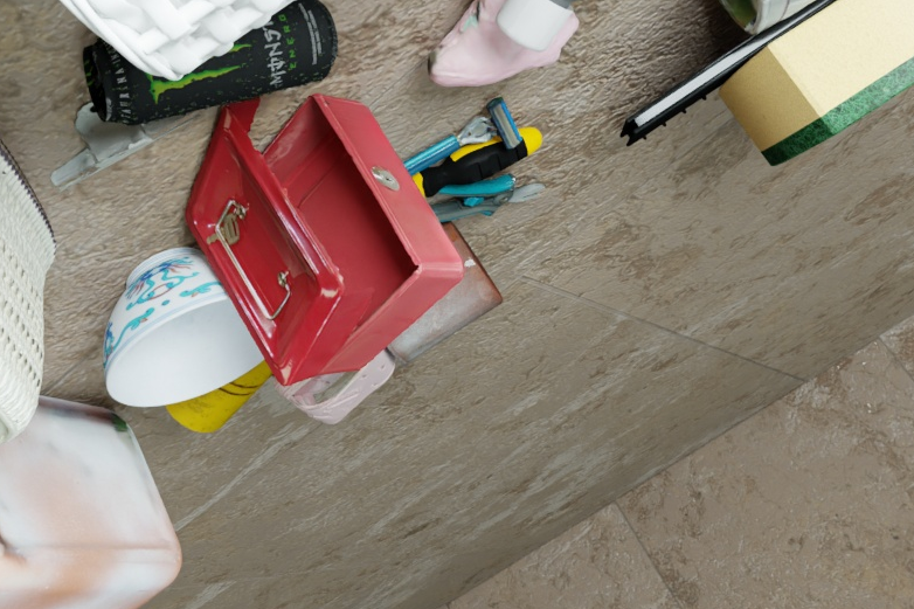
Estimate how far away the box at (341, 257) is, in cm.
71.0
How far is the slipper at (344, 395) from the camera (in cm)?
95.5
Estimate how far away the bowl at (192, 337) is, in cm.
79.8
